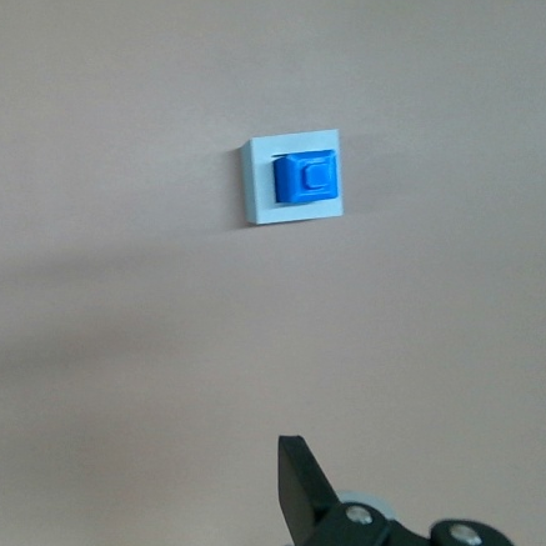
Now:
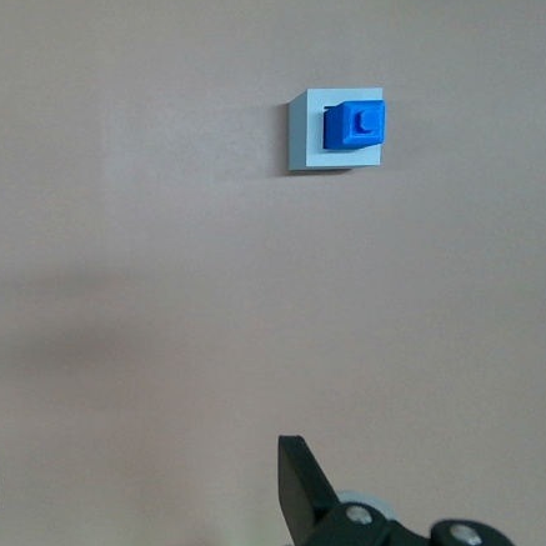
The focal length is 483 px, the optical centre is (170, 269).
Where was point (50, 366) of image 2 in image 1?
[7, 449]
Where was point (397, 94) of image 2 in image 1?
[363, 127]
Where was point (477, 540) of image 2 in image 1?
on the gripper
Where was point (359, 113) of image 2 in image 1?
[304, 168]
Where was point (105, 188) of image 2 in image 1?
[48, 256]
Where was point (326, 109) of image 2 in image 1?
[275, 158]
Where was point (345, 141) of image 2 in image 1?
[294, 199]
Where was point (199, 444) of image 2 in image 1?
[174, 522]
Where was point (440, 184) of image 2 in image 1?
[420, 222]
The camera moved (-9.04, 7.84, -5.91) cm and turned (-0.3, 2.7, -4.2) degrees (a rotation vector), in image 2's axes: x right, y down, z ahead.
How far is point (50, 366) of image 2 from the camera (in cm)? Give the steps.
In image 1: (7, 449)
Lens distortion: small
With the camera's turn undone = (7, 449) rotated by (0.3, -2.7, 4.2) degrees = (-31, 436)
Parallax in x = -31 − 50 = -81 px
Pixels from centre = -31 − 170 = -201 px
Depth = (focal length × move right − pixels from centre × move ahead) / parallax = (483 × (-9.04) − (-201) × (-5.91)) / (-81) = (-4366.32 − 1187.91) / (-81) = -5554.23 / (-81) = 68.6 cm
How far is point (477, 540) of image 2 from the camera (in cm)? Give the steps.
In image 1: it moves with the camera, so can't triangulate
Depth by eye ≈ 8.6 cm
